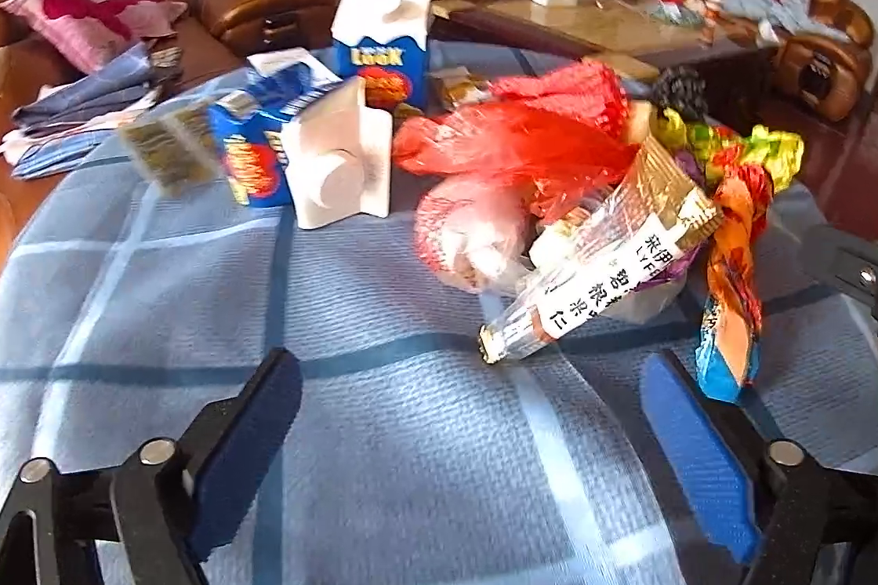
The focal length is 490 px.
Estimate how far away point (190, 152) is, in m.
0.316
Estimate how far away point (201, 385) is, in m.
0.176
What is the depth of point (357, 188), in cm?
25.4
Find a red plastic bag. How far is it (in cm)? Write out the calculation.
Pixel: (558, 158)
Edge pixels: (501, 185), (529, 105)
Apparent size = sqrt((529 - 501)^2 + (185 - 105)^2) = 85 px
Real size ≈ 3.8 cm
Distance from the camera = focal length * real size / apparent size = 490 * 3.8 / 85 = 21.9 cm
